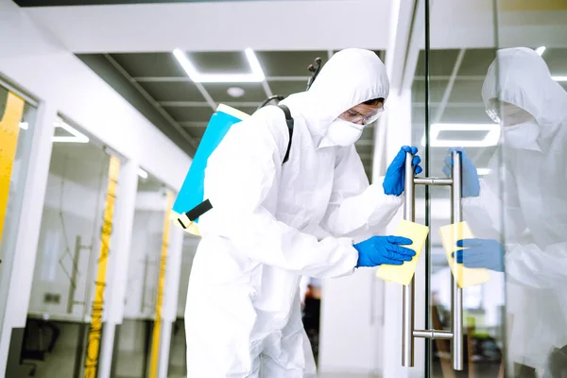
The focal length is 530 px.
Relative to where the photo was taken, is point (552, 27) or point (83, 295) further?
point (83, 295)

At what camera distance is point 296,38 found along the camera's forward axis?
11.6 ft

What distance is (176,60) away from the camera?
15.3ft

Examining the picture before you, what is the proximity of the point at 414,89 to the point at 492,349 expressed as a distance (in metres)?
1.85

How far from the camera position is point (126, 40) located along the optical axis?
368 centimetres

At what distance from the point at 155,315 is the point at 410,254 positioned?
536cm

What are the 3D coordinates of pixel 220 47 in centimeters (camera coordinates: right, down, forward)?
(-44, -99, 373)

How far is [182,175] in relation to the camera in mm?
7016

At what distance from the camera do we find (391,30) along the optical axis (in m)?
2.94

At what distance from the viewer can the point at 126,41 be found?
3.70m

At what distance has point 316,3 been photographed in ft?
10.2

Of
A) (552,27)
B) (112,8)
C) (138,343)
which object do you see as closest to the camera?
(552,27)

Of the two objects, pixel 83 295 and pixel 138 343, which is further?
pixel 138 343

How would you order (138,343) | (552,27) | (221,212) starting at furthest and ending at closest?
(138,343), (221,212), (552,27)

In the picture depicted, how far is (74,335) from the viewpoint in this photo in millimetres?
4367

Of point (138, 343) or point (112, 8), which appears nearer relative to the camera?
point (112, 8)

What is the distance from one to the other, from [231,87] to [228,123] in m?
3.19

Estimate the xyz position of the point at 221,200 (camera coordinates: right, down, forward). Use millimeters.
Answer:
(-188, 36, 1627)

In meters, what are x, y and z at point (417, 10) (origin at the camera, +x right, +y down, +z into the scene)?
(0.55, -0.74, 2.21)

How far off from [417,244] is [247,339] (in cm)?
68

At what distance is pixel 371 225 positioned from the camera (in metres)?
1.86

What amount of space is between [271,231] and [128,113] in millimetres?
4024

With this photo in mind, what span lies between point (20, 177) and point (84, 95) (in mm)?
1034
